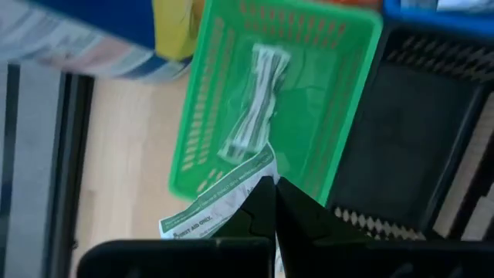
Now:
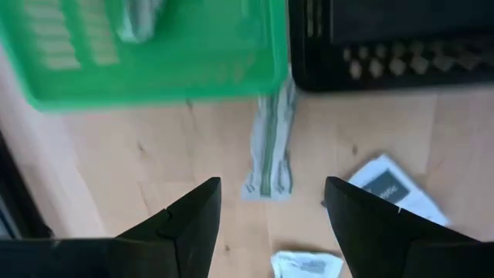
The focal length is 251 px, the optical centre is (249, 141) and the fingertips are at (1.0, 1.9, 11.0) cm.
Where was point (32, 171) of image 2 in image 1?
[92, 196]
